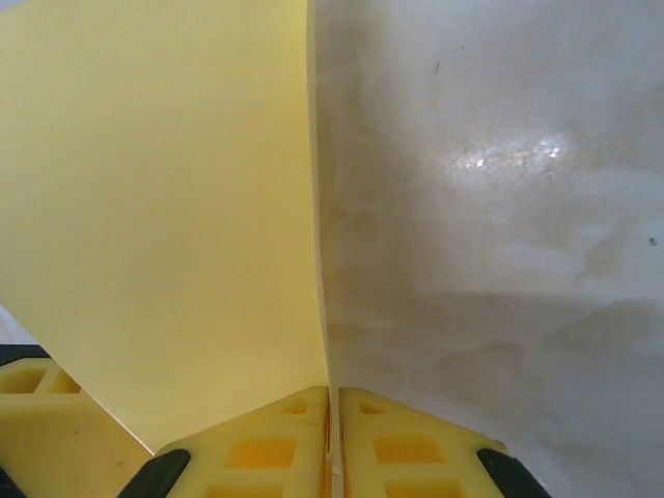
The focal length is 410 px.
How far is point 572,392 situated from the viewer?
81mm

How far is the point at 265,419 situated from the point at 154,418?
0.189 feet

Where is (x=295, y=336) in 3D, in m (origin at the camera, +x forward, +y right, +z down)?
(0.103, -0.009, 0.021)

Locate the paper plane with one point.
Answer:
(156, 208)

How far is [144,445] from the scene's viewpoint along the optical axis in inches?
4.48

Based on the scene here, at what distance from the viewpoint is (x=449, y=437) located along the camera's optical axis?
6.7 centimetres

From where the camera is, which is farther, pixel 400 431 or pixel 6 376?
pixel 6 376

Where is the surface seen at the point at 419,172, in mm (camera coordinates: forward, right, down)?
(87, 19, -17)

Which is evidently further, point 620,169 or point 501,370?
point 501,370

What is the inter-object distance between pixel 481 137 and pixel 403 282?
3.6 cm

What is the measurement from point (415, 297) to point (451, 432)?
3.3cm

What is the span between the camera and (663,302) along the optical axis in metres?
0.069

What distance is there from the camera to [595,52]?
65 mm

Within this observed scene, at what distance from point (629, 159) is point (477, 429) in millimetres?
65

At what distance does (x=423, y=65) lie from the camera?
8.0cm

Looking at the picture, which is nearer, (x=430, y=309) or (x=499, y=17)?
(x=499, y=17)

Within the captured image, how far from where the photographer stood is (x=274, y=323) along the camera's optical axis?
10.3 cm

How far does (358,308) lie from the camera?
0.105 m
